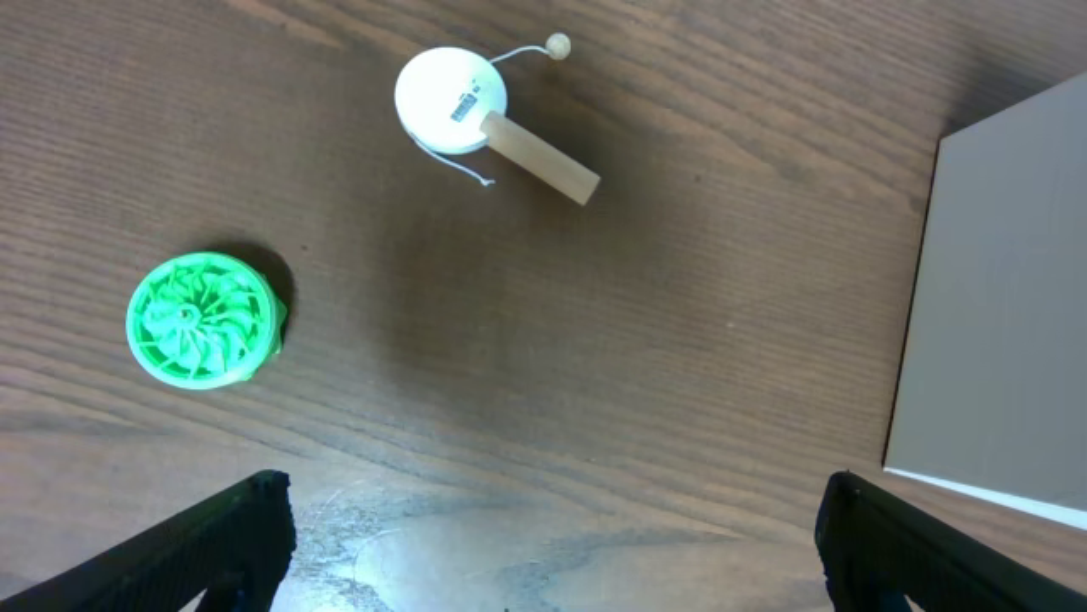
- In this image, is the ribbed green plastic disc near (x=206, y=308) narrower than 3.1cm? Write 1 for yes and 0 for no.
- 0
